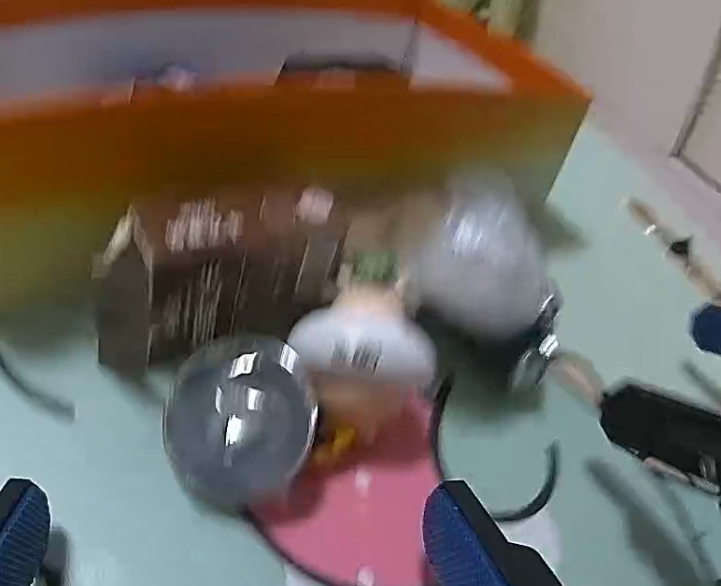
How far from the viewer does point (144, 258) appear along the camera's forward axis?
0.123m

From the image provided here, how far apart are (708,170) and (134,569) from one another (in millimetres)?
1105

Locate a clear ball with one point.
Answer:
(241, 427)

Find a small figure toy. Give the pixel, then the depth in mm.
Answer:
[362,357], 132 mm

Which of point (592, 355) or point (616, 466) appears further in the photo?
point (592, 355)

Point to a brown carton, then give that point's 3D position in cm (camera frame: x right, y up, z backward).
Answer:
[218,282], at (-3.5, 0.3, -13.7)

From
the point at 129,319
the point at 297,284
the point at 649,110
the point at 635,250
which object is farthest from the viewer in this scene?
the point at 649,110

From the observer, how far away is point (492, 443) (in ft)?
0.538

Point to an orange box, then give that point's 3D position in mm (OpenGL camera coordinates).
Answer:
[236,151], at (-32, 38, -148)

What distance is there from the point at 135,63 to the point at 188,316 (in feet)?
0.493

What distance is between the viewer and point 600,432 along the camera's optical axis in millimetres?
180

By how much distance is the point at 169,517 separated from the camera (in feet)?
0.393

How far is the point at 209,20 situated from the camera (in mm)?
235

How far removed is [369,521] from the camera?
0.440 feet

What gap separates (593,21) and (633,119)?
216 millimetres

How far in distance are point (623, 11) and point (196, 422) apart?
1.175 metres

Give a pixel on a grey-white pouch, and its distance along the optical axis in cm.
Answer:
(479, 264), 14.6 cm

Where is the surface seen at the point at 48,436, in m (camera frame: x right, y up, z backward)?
(-0.077, -0.036, -0.124)

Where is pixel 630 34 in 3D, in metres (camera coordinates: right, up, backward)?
(0.554, 0.501, -0.961)

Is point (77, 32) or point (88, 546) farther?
point (77, 32)

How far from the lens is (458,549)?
98 millimetres

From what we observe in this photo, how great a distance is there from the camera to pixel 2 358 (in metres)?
0.136
